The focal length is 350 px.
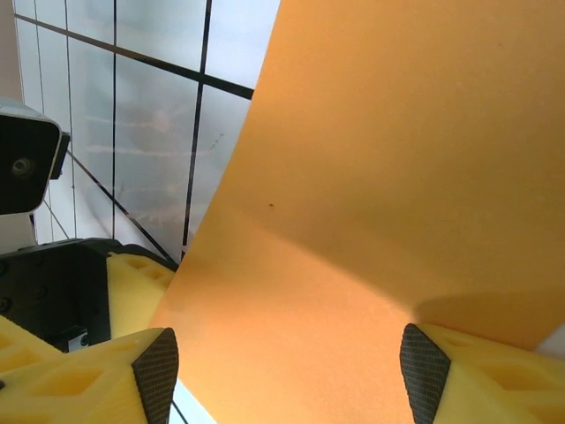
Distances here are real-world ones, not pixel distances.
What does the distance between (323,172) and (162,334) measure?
64mm

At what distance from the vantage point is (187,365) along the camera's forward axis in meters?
0.155

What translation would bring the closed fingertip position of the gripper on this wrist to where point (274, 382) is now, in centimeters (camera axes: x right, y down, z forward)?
(-0.5, 3.1, 4.4)

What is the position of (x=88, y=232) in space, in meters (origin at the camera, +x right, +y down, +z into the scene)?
(-0.174, 0.015, 0.312)

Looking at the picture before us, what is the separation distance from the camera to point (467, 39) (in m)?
0.075

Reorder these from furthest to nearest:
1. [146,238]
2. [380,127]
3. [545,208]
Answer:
[146,238], [380,127], [545,208]

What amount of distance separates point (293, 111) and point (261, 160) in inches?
0.90

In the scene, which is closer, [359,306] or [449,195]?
[449,195]

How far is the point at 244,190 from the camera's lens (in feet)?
0.454

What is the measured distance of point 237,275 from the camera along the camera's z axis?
0.143 meters

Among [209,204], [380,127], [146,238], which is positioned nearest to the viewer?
[380,127]

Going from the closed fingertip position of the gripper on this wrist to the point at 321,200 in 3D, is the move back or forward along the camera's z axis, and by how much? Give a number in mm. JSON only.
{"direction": "forward", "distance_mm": 18}

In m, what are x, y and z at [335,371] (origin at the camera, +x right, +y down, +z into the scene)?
(0.018, 0.052, 0.117)

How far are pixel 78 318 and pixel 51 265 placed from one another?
0.109 ft

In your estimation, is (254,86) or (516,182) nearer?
(516,182)

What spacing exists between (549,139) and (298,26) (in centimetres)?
7.5

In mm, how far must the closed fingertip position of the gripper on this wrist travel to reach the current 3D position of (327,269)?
29

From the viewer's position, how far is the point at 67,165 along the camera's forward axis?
1.085ft

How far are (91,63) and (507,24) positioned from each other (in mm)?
260

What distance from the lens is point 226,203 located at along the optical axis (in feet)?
0.482

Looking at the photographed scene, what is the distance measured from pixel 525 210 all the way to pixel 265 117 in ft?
0.275

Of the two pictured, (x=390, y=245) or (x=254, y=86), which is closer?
(x=390, y=245)

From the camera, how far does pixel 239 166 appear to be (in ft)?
0.453

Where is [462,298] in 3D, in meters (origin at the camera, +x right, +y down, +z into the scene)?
(0.044, 0.020, 0.084)

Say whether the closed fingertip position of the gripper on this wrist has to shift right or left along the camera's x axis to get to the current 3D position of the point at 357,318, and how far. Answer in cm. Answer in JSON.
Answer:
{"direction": "right", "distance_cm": 2.1}

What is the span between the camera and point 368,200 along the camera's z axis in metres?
0.099

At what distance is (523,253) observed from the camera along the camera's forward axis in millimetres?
74
